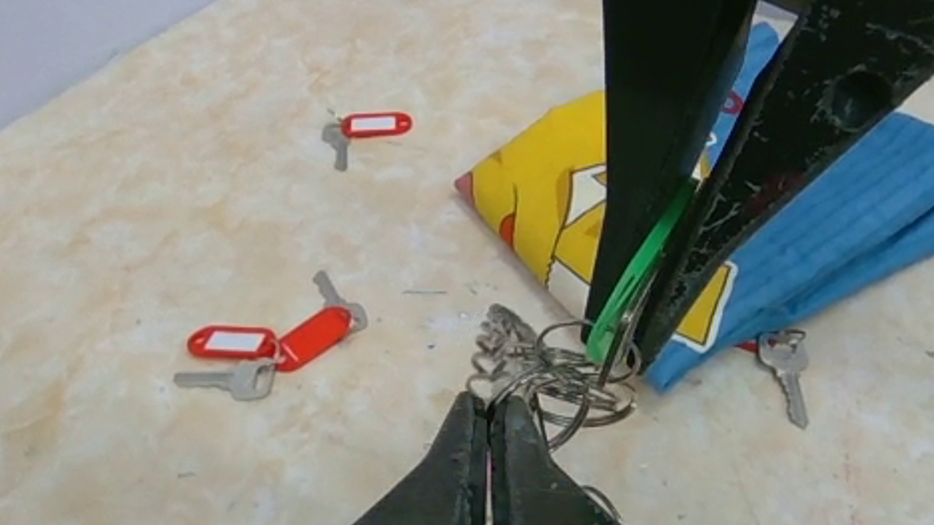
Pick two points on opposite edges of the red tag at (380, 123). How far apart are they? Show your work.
True span ~ 4.8 cm
Opposite edges: (341, 127), (411, 121)
Span in the image = sqrt((411 - 341)**2 + (127 - 121)**2) = 70 px
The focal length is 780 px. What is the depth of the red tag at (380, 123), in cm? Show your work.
Distance from the camera = focal length * true span / span in the image = 780 * 4.8 / 70 = 53.5 cm
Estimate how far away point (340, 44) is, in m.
0.617
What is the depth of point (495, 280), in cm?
43.3
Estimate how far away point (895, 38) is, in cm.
8.9
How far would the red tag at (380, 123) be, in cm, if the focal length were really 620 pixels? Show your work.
Distance from the camera = focal length * true span / span in the image = 620 * 4.8 / 70 = 42.5 cm
